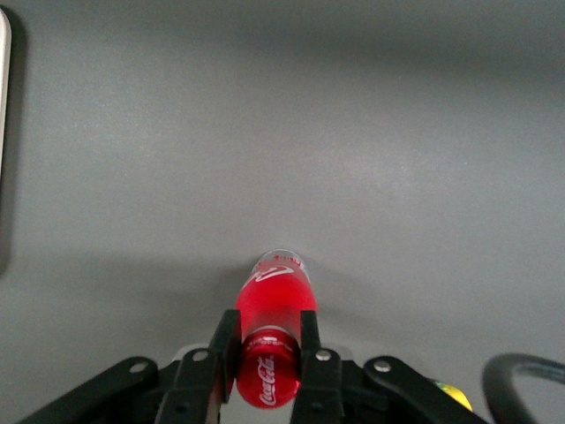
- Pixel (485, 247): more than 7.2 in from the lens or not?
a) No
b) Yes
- b)
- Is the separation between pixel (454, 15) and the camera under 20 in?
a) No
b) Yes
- b)
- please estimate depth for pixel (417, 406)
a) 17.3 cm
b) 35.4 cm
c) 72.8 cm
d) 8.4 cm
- d)
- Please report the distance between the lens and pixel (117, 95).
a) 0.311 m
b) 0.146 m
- a)
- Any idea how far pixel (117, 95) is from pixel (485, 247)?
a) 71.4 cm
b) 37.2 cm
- b)
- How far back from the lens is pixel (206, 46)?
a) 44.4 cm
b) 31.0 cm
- b)
